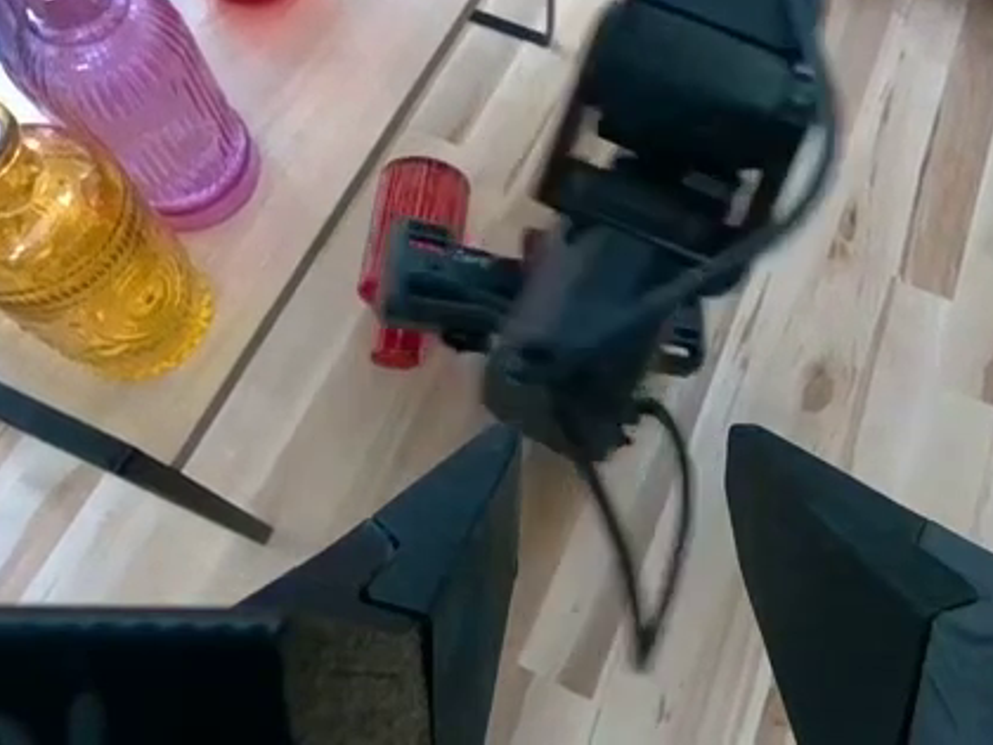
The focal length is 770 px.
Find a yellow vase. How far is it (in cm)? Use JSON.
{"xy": [43, 235], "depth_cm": 23.9}
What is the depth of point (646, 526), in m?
0.45
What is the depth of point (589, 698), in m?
0.41
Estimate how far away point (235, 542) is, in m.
0.44
